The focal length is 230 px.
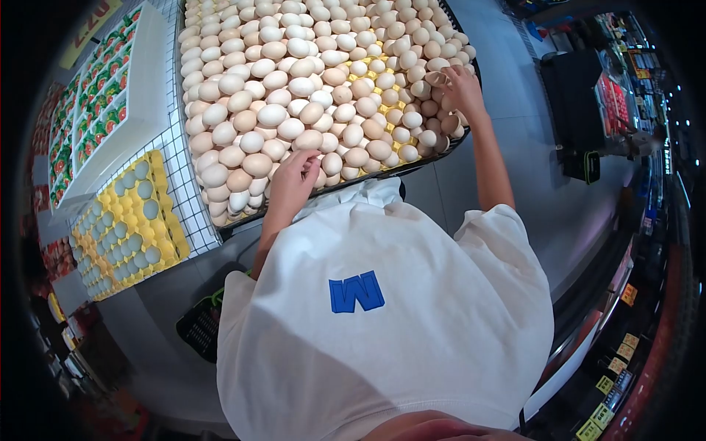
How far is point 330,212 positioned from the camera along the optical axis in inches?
14.39

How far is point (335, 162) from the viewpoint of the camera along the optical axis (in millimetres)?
450

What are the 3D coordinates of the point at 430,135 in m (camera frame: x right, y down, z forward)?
(0.155, -0.209, 0.476)

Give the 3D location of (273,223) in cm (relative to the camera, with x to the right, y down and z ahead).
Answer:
(-14.3, -0.3, 33.7)

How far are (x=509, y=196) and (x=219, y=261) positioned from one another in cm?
147.4

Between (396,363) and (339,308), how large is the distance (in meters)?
0.078

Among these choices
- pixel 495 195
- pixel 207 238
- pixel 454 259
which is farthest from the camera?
pixel 207 238

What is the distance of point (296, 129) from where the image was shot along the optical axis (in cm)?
39.2

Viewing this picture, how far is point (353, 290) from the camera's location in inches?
9.09

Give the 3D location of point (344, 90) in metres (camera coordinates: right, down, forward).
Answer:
(-0.040, -0.285, 0.414)

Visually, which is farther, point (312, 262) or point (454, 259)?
point (312, 262)

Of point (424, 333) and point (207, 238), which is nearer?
point (424, 333)

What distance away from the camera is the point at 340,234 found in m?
0.334

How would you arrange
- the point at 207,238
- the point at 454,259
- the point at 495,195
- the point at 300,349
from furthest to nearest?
the point at 207,238, the point at 495,195, the point at 454,259, the point at 300,349

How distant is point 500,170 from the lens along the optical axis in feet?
1.191

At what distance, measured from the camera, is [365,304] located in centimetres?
21.4

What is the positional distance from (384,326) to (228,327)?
0.603 ft

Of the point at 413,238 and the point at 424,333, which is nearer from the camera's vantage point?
the point at 424,333

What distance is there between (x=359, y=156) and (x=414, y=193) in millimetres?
1134

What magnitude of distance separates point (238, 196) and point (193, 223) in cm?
19.7

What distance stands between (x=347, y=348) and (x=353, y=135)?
404 mm

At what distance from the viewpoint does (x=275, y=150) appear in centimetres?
39.1

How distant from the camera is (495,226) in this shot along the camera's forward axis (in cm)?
30.2
